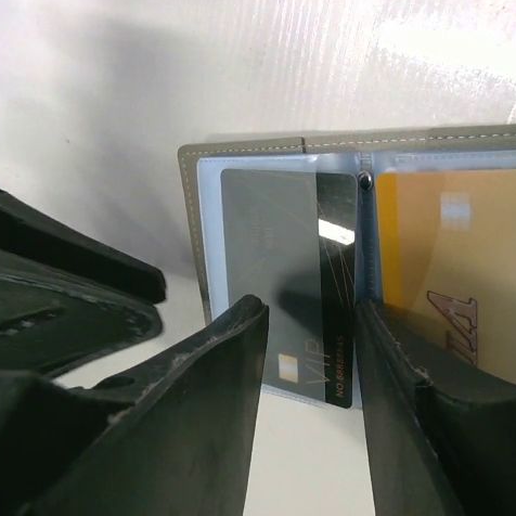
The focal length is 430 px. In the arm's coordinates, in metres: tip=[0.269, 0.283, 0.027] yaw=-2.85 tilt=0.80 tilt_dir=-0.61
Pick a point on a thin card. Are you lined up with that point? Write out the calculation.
Thin card: pixel (291, 222)
Where the gripper would land if lowered vertically: (320, 300)
Error right in the image ≈ -0.013 m
Error up in the image ≈ 0.028 m
Image right, in the arm's axes = (cos(yaw), sin(yaw)) = (cos(-2.85), sin(-2.85)) = (-0.958, -0.287)
Image up, in the arm's axes = (-sin(yaw), cos(yaw)) = (0.287, -0.958)
Move = error right × image right + error up × image up = -0.013 × (-0.958, -0.287) + 0.028 × (0.287, -0.958) = (0.020, -0.023) m
New position = tip + move = (0.269, 0.283) + (0.020, -0.023) = (0.289, 0.260) m
Length of the move = √(0.020² + (-0.023)²) = 0.030 m
Lined up (within 0.02 m)? 0.030 ≥ 0.02, so no
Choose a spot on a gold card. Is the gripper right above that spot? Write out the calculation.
Gold card: pixel (476, 242)
Where the gripper would land if lowered vertically: (320, 300)
Error right in the image ≈ 0.052 m
Error up in the image ≈ 0.030 m
Image right, in the arm's axes = (cos(yaw), sin(yaw)) = (cos(-2.85), sin(-2.85)) = (-0.958, -0.287)
Image up, in the arm's axes = (-sin(yaw), cos(yaw)) = (0.287, -0.958)
Move = error right × image right + error up × image up = 0.052 × (-0.958, -0.287) + 0.030 × (0.287, -0.958) = (-0.041, -0.044) m
New position = tip + move = (0.269, 0.283) + (-0.041, -0.044) = (0.228, 0.239) m
Length of the move = √((-0.041)² + (-0.044)²) = 0.060 m
Lined up (within 0.02 m)? 0.060 ≥ 0.02, so no
